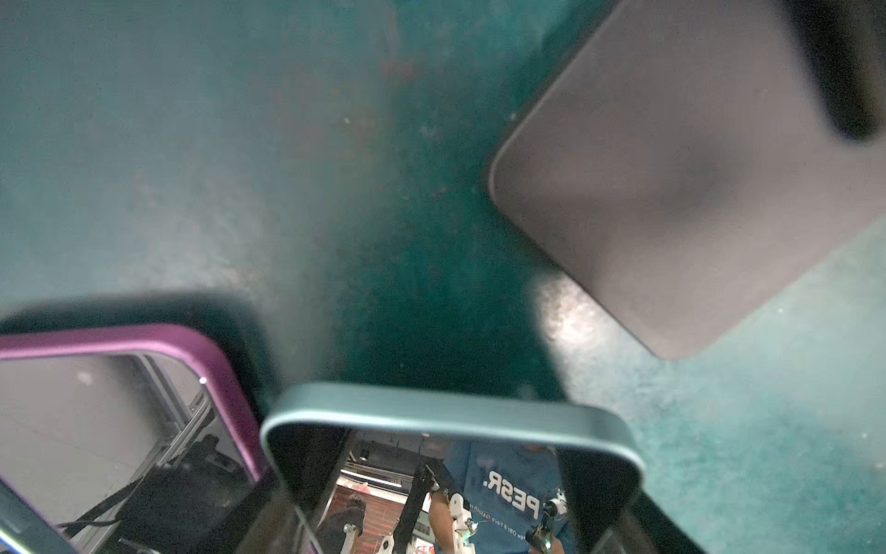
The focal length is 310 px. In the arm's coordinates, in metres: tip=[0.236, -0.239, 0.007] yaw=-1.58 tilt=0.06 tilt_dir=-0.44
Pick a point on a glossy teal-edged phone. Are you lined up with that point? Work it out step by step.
Glossy teal-edged phone: pixel (451, 485)
Going straight down, the gripper lands at: (434, 444)
Error right in the image ≈ 0.005 m
Error up in the image ≈ -0.008 m
Image right, in the arm's axes = (cos(yaw), sin(yaw)) = (cos(-1.58), sin(-1.58)) = (-0.009, -1.000)
Image up, in the arm's axes = (-sin(yaw), cos(yaw)) = (1.000, -0.009)
Move = error right * image right + error up * image up = 0.005 * (-0.009, -1.000) + (-0.008) * (1.000, -0.009) = (-0.008, -0.005) m
Target = tip + move = (0.236, -0.239) + (-0.008, -0.005) = (0.228, -0.244) m
Distance to move = sqrt((-0.008)^2 + (-0.005)^2) = 0.009 m
Lined up (within 0.02 m)? 0.009 < 0.02, so yes
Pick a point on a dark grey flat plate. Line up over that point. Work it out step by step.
Dark grey flat plate: pixel (670, 193)
Going straight down, the gripper lands at: (434, 444)
Error right in the image ≈ 0.048 m
Error up in the image ≈ 0.071 m
Image right, in the arm's axes = (cos(yaw), sin(yaw)) = (cos(-1.58), sin(-1.58)) = (-0.009, -1.000)
Image up, in the arm's axes = (-sin(yaw), cos(yaw)) = (1.000, -0.009)
Move = error right * image right + error up * image up = 0.048 * (-0.009, -1.000) + 0.071 * (1.000, -0.009) = (0.071, -0.049) m
Target = tip + move = (0.236, -0.239) + (0.071, -0.049) = (0.307, -0.288) m
Distance to move = sqrt(0.071^2 + (-0.049)^2) = 0.086 m
Lined up before moving (within 0.02 m)? 0.086 >= 0.02, so no
